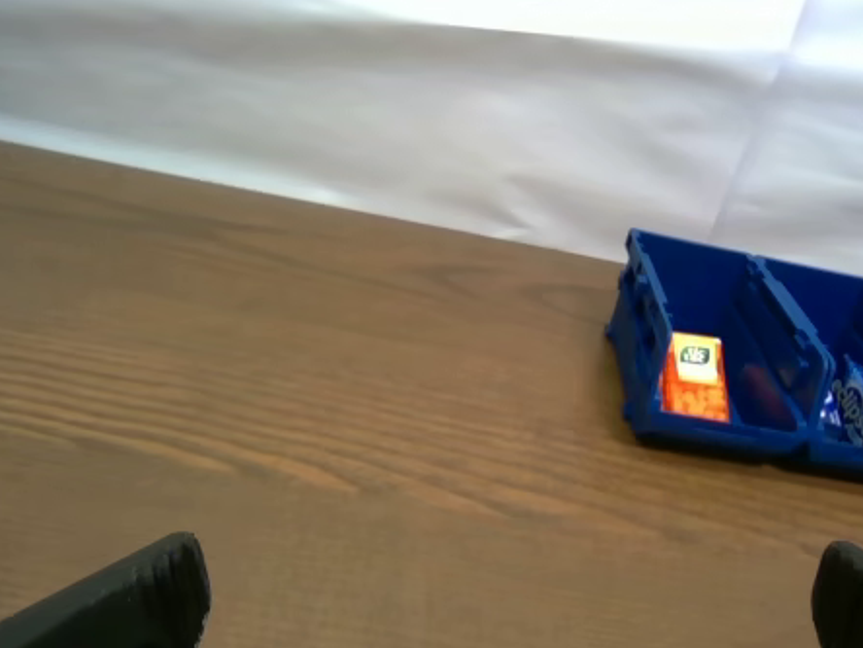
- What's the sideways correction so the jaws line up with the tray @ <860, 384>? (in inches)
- Right 8.8 inches
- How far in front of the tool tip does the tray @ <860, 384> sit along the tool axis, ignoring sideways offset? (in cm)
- Around 30.9 centimetres
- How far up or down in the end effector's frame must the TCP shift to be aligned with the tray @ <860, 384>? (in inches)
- Down 5.4 inches
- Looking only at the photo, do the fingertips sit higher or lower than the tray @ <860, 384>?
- Lower
